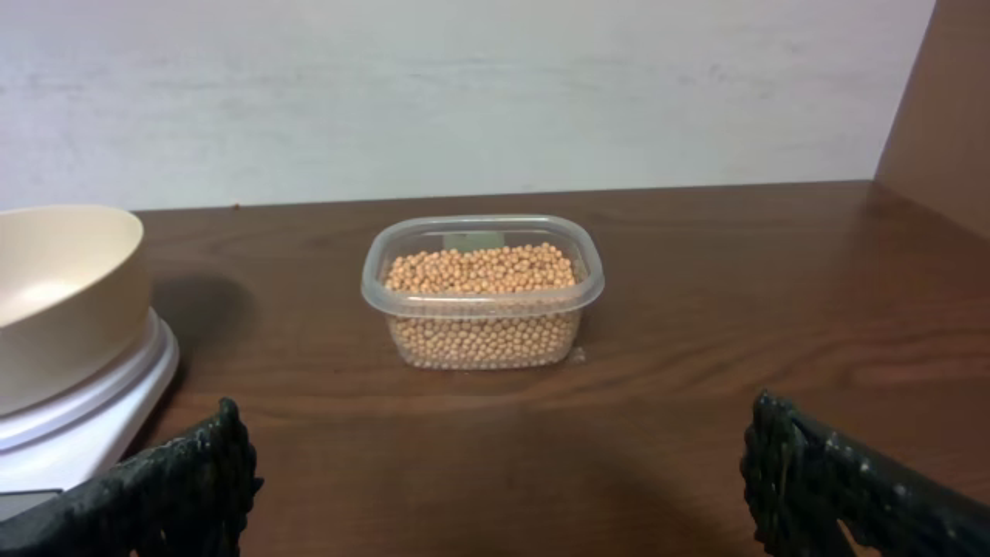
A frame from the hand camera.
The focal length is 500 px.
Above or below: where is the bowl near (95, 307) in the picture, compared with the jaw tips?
above
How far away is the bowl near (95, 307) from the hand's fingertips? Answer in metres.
approx. 0.274 metres
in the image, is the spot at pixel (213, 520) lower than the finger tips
yes
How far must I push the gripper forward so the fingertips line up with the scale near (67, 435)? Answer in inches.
approx. 5.6 inches
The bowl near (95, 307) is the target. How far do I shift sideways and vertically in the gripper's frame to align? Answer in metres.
left 0.213 metres, down 0.055 metres
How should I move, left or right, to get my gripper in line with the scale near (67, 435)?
left
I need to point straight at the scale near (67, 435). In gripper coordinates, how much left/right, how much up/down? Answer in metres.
left 0.237 metres, down 0.125 metres
